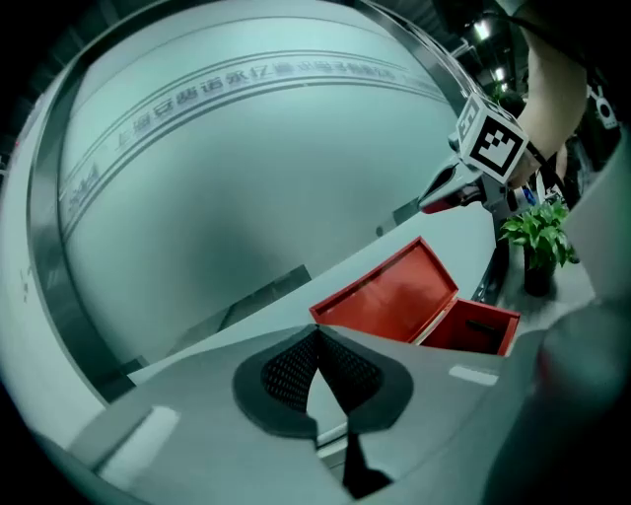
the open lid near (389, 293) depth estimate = 13 inches
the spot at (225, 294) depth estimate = 11 inches
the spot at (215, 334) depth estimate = 11 inches
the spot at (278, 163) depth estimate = 11 inches
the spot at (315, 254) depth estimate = 13 inches
